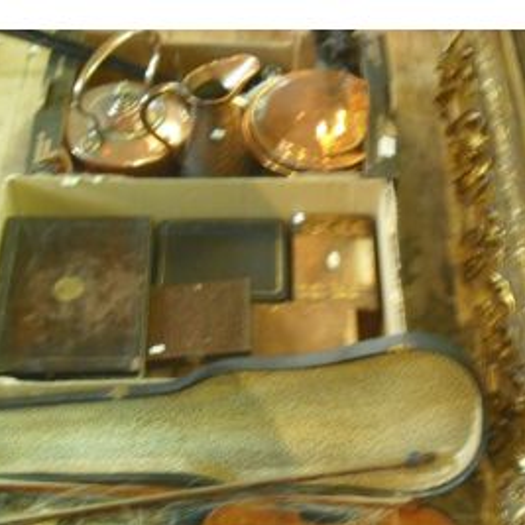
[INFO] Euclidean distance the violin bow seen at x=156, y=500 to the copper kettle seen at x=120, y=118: 65 cm
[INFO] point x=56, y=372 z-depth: 201 cm
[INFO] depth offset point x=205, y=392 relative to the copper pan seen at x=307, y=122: -30 cm
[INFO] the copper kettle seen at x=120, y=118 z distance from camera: 221 cm
